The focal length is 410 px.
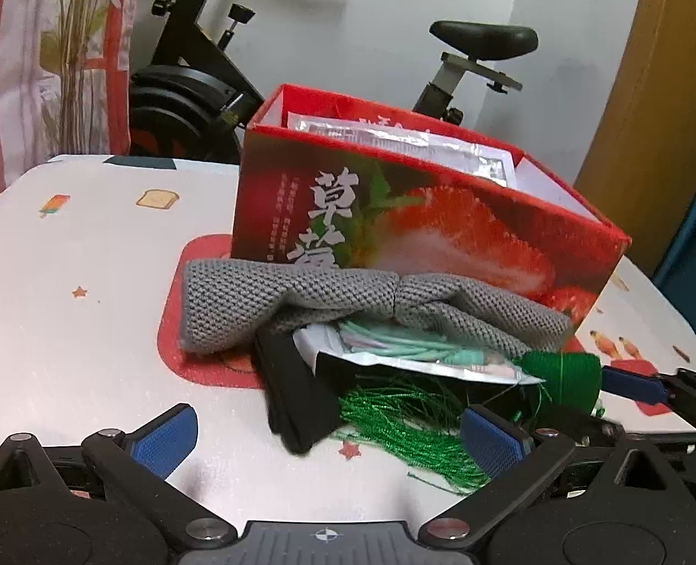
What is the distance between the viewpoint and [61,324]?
0.226m

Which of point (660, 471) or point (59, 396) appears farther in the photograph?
point (59, 396)

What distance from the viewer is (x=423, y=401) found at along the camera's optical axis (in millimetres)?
227

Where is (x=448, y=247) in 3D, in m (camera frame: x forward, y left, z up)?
(0.276, -0.069, 0.025)

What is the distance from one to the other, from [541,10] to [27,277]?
119.3 cm

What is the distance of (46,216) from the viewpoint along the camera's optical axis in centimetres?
31.9

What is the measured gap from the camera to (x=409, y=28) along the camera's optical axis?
98.5cm

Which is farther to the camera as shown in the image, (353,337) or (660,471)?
(353,337)

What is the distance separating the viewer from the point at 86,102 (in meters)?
0.490

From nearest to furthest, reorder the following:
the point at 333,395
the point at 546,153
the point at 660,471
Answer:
the point at 660,471 → the point at 333,395 → the point at 546,153

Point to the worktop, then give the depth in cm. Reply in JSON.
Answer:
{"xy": [61, 293], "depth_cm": 24.8}

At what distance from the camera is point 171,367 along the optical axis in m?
0.228

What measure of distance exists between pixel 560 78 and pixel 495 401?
86.3 cm

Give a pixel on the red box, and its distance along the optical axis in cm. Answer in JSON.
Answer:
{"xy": [422, 249], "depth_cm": 27.7}

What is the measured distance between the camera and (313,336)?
23.2 cm

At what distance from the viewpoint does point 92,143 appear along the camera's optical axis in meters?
0.543

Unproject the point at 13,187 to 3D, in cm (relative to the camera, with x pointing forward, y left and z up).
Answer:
(34.9, 38.6, 12.0)

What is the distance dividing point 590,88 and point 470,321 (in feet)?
2.375

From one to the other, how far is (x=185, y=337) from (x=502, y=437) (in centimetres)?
18.0
